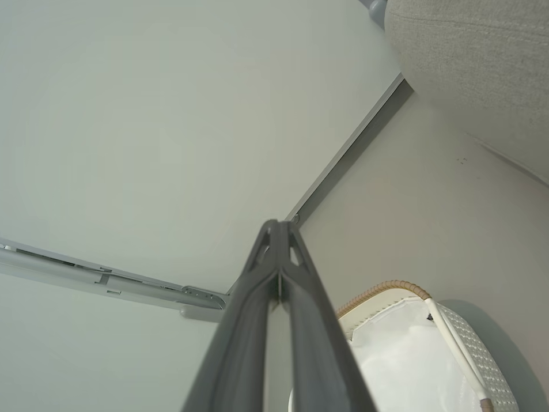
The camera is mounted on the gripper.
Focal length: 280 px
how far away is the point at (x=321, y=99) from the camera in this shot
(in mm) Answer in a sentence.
The point at (x=321, y=99) has a depth from the camera of 720 millimeters.
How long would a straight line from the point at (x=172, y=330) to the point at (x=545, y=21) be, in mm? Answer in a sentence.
The distance of the point at (x=172, y=330) from the point at (x=545, y=21) is about 969 millimeters.
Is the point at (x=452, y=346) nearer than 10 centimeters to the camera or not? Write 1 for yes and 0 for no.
0
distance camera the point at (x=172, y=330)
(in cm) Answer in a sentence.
The point at (x=172, y=330) sits 84.0 centimeters from the camera.
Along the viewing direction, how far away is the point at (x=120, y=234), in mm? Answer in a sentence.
The depth of the point at (x=120, y=234) is 854 millimeters.
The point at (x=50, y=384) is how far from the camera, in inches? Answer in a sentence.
The point at (x=50, y=384) has a depth from the camera of 22.3 inches.
